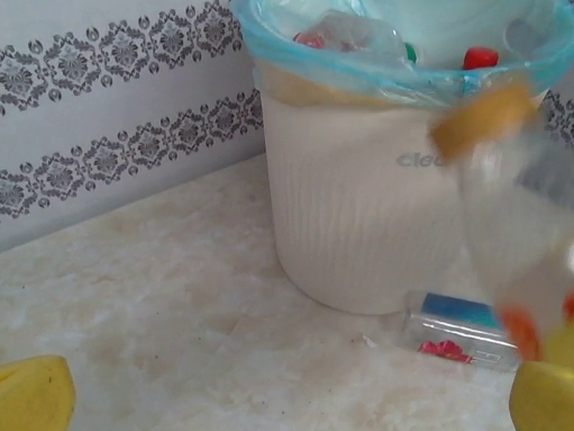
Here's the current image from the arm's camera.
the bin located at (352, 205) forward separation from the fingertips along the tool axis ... 26.6 centimeters
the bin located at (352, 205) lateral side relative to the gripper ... right
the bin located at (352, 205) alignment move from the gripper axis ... 5.0 centimeters right, then 7.8 centimeters down
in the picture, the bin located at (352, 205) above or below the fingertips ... above
